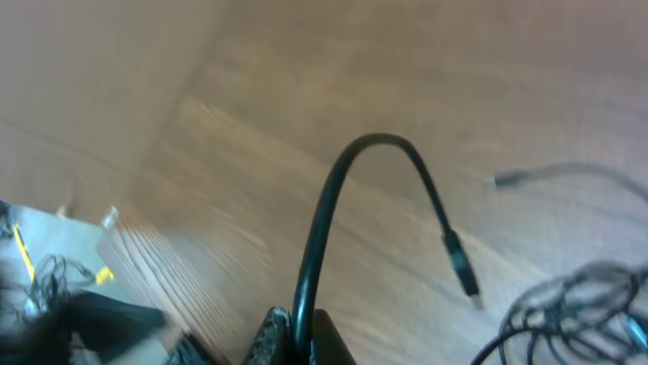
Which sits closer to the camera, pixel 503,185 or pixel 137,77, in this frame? Pixel 503,185, by the look of it.
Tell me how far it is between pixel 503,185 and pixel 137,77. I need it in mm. roughly 747 mm
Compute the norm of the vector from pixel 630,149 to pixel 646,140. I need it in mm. It comes to 17 mm.
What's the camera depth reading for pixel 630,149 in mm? The depth is 426 mm.
